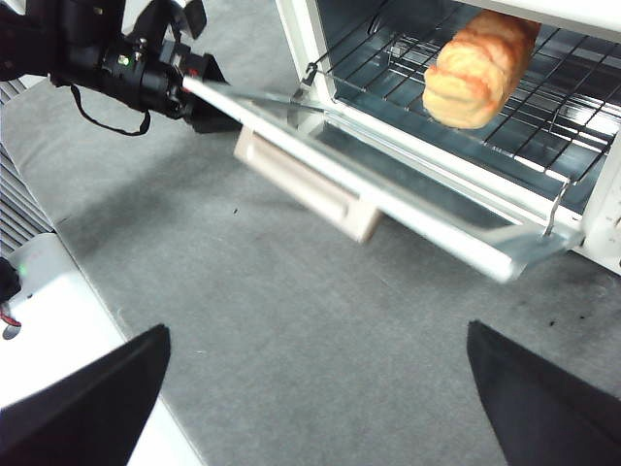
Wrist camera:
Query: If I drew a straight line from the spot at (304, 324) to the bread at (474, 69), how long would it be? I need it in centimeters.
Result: 23.7 cm.
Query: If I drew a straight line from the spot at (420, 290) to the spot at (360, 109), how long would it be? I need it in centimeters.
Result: 19.5 cm.
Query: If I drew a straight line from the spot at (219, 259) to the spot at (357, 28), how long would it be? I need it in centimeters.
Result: 26.4 cm.
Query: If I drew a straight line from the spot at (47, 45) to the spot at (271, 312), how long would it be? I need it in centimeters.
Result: 29.0 cm.
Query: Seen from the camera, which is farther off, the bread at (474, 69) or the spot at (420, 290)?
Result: The spot at (420, 290).
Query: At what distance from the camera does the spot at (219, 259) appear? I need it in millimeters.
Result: 435 mm.
